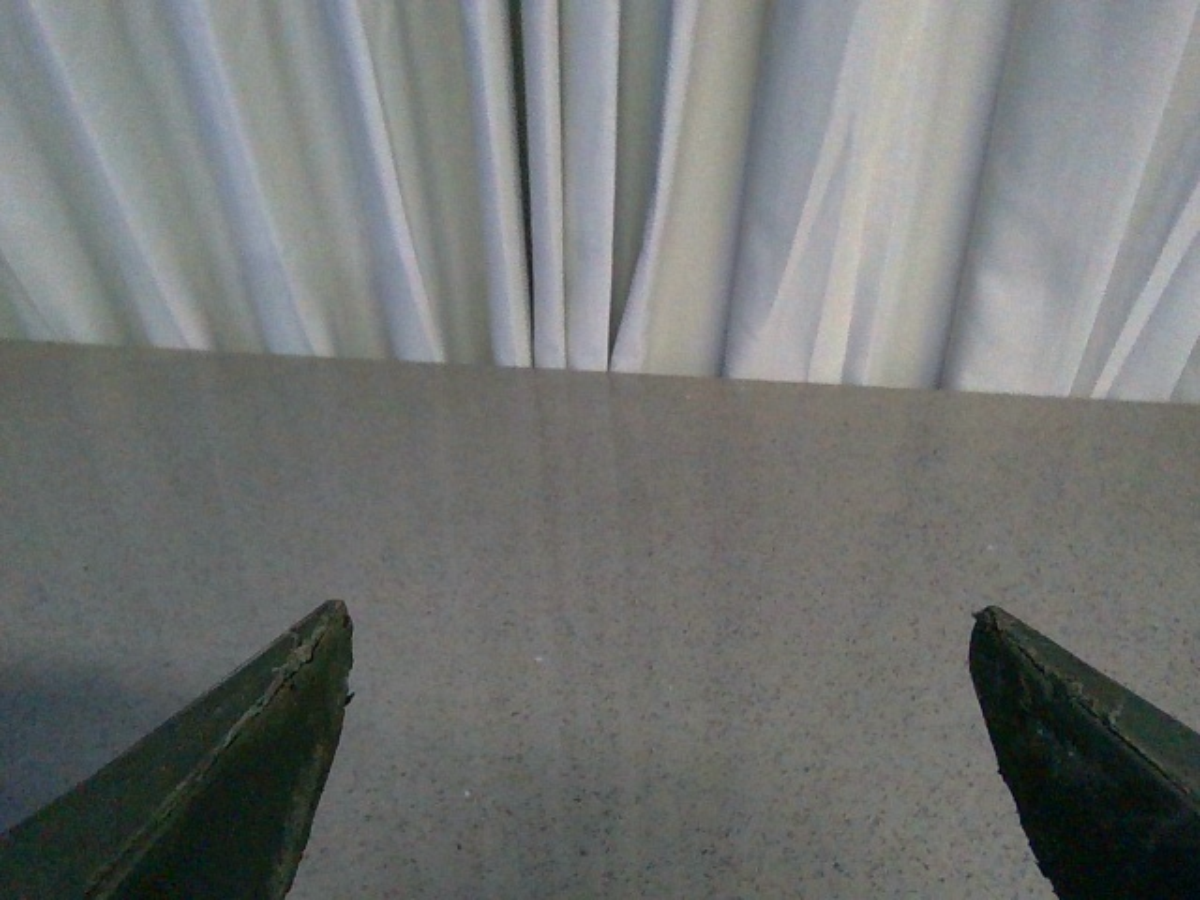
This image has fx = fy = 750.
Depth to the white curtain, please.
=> Close to 0.547 m.
